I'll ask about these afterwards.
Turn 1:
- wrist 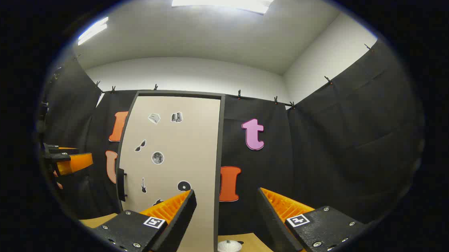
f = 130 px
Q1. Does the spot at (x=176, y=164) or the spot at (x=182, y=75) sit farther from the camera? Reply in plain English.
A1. It would be the spot at (x=182, y=75).

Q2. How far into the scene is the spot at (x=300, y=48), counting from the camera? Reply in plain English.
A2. Looks like 149.4 cm.

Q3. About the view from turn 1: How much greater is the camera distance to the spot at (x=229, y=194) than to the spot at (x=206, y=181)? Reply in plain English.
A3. It's 45.0 cm deeper.

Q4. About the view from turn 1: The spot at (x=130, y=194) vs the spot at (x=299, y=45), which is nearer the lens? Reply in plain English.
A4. Closer: the spot at (x=130, y=194)

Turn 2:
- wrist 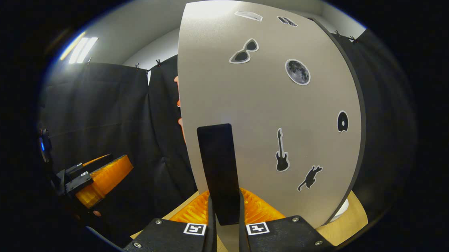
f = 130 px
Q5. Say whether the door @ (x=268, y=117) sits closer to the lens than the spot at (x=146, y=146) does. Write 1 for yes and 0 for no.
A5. 1

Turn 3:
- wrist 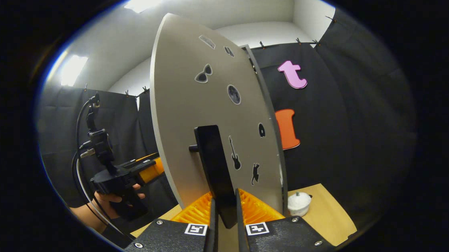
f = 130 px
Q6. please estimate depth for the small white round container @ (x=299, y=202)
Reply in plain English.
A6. About 36.7 cm.

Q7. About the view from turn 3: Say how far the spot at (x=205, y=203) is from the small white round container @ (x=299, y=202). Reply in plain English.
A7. Straight line: 50.0 cm.

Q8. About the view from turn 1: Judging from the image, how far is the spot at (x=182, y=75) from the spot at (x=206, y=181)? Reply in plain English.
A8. I'd say 179.0 cm.

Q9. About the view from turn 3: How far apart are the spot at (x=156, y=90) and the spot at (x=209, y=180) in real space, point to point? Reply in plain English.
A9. Straight line: 11.8 cm.

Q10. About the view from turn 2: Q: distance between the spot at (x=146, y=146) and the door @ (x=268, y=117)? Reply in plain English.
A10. Somewhere around 93.9 cm.

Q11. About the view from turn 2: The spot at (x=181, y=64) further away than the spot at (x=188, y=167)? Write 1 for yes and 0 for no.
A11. 0

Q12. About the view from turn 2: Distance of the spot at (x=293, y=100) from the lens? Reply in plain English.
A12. Depth: 14.6 cm.

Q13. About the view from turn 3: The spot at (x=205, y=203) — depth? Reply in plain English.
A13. About 10.3 cm.

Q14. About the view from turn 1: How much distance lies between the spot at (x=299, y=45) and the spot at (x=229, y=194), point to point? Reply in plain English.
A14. I'd say 250.4 cm.

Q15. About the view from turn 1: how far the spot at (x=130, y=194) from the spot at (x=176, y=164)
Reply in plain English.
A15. Close to 24.4 cm.

